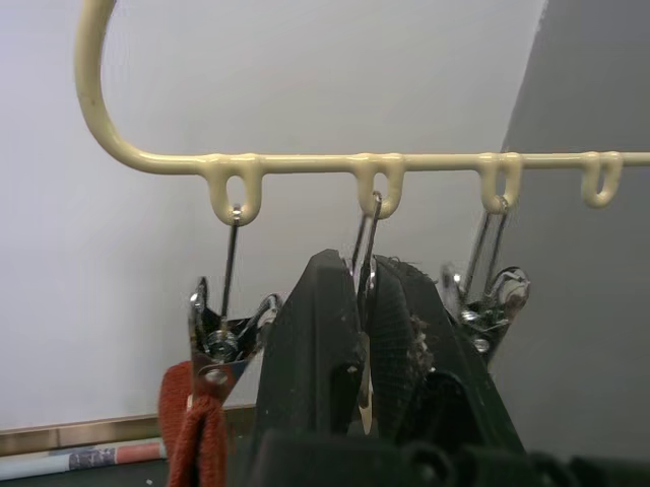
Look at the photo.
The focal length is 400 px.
Query: Out of the point at (432, 159) and the point at (253, 168), which is closer in?
Result: The point at (253, 168)
Query: Who's closer to the camera, the point at (110, 150) or the point at (415, 72)?
Result: The point at (110, 150)
Query: camera to the point at (362, 94) distance pls
In cm, please.
Result: About 60.0 cm
Query: whether the point at (157, 226) is farther from the viewer than the point at (187, 57)
Result: Yes
Query: How far are the point at (432, 159) and the point at (415, 72) from each other, in cm?
Result: About 49.3 cm
